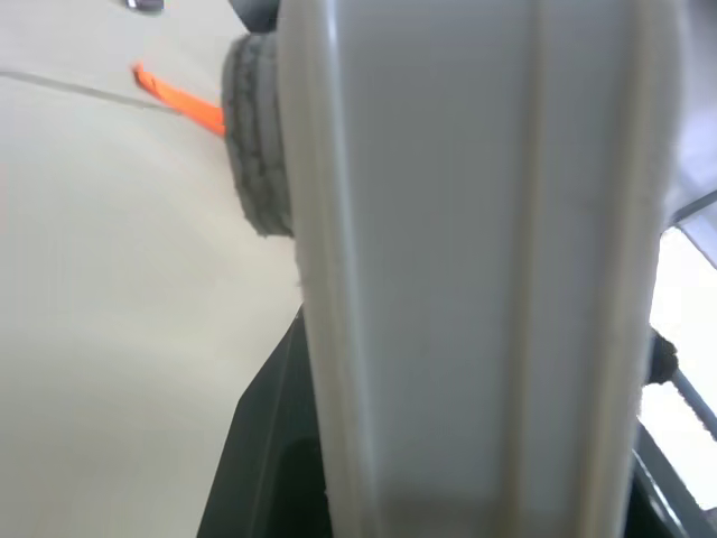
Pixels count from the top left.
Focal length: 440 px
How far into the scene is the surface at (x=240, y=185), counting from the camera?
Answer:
5.8 cm.
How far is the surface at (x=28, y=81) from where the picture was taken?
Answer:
23.8 cm.
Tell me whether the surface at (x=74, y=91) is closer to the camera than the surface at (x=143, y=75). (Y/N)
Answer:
Y.
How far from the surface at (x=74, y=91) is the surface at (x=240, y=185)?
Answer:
27.3 cm.
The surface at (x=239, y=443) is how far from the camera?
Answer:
6.0 cm.
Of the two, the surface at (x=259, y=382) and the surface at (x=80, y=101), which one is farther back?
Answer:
The surface at (x=80, y=101).
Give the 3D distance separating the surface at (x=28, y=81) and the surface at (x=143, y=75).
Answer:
9.3 cm.
